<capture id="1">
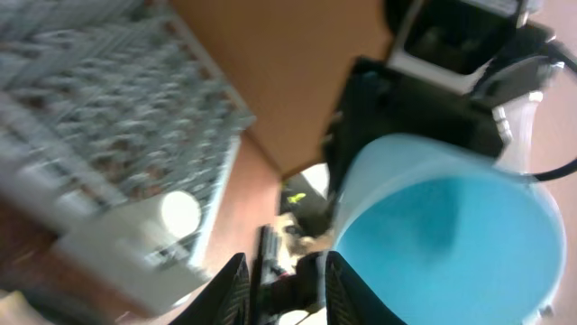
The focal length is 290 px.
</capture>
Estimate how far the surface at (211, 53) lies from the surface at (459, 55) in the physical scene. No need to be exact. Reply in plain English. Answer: 71 centimeters or so.
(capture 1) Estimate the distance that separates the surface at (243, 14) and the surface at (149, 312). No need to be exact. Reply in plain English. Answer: About 65 centimeters apart.
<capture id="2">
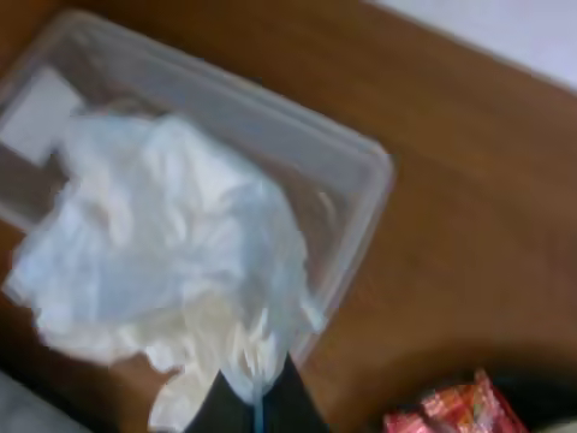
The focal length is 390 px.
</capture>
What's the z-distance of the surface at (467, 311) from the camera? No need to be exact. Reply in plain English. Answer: Somewhere near 38 centimeters.
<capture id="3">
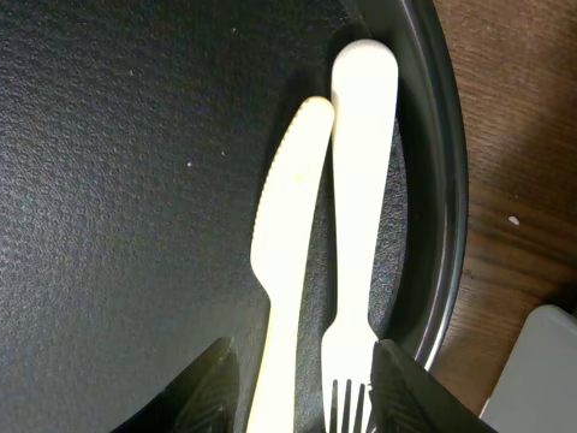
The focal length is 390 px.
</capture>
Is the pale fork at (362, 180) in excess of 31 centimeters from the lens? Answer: no
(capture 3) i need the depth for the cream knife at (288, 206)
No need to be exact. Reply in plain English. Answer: The cream knife at (288, 206) sits about 14 centimeters away.
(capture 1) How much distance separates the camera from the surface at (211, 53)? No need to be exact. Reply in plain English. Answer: 76 centimeters, roughly.
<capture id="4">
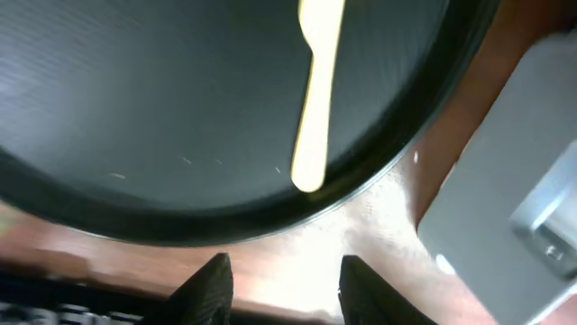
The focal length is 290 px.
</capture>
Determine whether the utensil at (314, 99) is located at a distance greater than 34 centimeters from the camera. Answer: no
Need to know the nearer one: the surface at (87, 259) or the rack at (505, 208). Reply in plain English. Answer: The nearer one is the rack at (505, 208).
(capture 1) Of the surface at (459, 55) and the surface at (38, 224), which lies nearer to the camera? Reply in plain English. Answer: Closer: the surface at (459, 55)
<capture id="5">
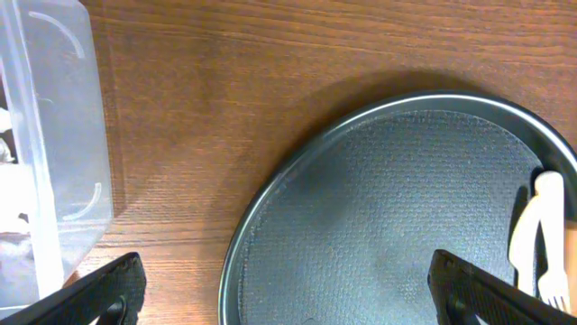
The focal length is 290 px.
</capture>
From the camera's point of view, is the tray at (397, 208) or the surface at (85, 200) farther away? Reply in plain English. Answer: Farther: the tray at (397, 208)
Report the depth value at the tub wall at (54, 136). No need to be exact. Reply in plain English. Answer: I'd say 20 centimeters.
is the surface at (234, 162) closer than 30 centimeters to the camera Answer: yes
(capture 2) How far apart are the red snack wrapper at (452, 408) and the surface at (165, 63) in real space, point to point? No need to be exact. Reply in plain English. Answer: Around 38 centimeters, point to point.
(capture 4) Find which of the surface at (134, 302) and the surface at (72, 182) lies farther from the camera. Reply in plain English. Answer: The surface at (134, 302) sits farther back.
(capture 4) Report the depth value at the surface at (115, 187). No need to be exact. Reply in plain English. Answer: Around 23 centimeters.
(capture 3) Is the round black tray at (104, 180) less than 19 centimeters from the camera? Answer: yes
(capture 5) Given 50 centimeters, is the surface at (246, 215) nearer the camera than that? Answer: yes
